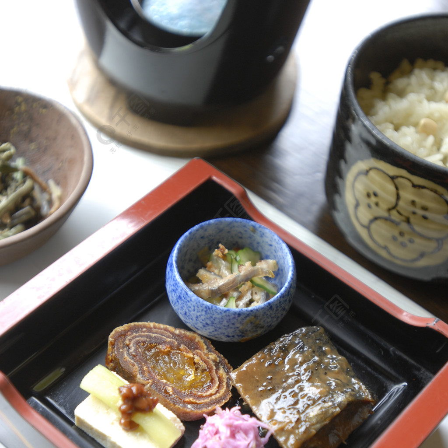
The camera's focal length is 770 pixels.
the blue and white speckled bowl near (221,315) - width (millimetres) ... 64
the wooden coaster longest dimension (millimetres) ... 133
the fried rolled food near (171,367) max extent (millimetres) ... 65
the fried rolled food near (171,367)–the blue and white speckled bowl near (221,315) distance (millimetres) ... 37
